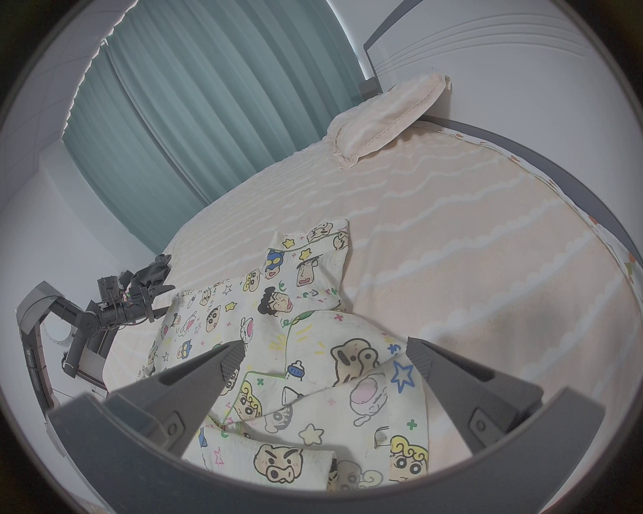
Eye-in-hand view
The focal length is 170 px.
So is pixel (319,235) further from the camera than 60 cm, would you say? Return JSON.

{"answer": false}

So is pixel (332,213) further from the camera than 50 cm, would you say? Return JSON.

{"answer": false}

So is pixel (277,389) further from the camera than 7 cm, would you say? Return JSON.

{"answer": true}

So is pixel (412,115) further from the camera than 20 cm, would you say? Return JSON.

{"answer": true}

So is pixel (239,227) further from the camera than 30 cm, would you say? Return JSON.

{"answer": true}

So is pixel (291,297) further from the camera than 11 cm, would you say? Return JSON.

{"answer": true}

